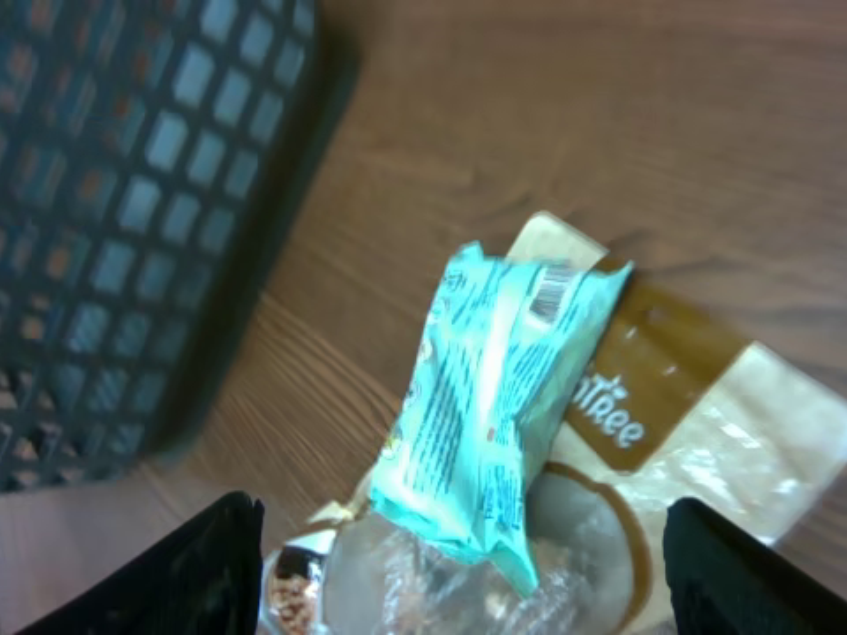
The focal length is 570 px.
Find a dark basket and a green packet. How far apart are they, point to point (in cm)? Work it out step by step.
Dark basket: pixel (127, 115), depth ~ 27.8 cm
Green packet: pixel (516, 320), depth ~ 21.7 cm
Gap across the image ~ 21.1 cm
Depth gap = 27.8 - 21.7 = 6.1 cm
Total distance = sqrt(gap across the image**2 + depth gap**2) = sqrt(21.1**2 + 6.1**2) = 22.0 cm
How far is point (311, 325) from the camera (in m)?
0.353
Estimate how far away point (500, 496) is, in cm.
20.1
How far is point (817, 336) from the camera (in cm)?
19.1
